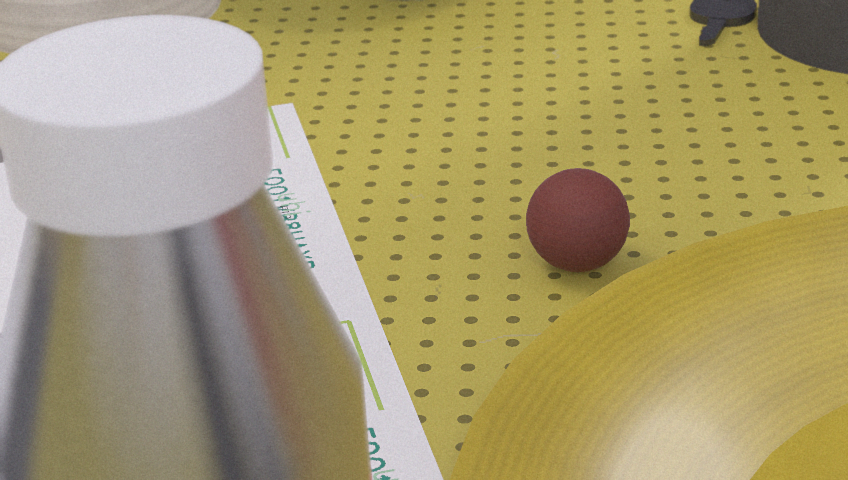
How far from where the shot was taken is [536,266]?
16.70 inches

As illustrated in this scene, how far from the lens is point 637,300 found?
14.72 inches

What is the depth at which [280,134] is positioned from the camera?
19.56 inches

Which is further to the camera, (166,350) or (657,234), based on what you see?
(657,234)

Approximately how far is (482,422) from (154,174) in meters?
0.167

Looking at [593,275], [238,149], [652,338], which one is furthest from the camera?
[593,275]

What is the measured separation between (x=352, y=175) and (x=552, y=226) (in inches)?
3.32

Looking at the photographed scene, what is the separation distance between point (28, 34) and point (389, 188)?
0.521ft

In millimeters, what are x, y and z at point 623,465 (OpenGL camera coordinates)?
(39, -45, -334)

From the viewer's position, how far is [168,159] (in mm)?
177

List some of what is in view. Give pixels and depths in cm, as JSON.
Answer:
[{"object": "key", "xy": [720, 16], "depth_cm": 55.1}]

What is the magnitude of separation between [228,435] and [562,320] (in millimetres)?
184

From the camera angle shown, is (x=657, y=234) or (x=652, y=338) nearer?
(x=652, y=338)

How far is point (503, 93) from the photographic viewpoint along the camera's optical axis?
1.688ft

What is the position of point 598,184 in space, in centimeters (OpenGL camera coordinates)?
(4.2, 1.3, -40.9)

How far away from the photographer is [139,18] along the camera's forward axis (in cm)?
20.0

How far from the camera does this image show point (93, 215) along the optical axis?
0.589 ft

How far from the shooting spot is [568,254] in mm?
408
